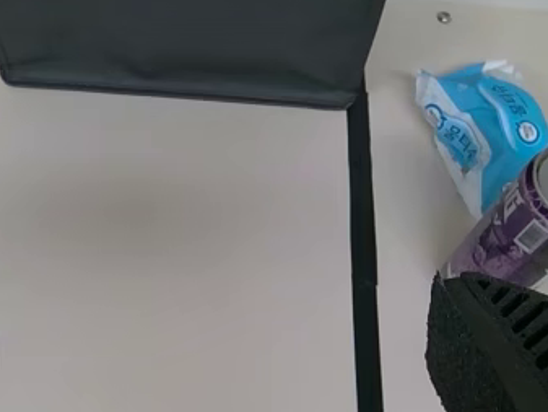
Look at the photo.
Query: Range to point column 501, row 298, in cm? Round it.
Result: The camera is 10 cm from point column 501, row 298.
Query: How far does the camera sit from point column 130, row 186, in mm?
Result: Around 491 mm.
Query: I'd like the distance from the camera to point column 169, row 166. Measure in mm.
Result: I'd say 502 mm.
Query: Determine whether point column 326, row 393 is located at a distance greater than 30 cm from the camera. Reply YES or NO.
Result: YES
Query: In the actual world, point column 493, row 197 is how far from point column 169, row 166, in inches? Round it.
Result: It's about 10 in.
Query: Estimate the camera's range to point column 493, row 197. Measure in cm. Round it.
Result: 48 cm from the camera.
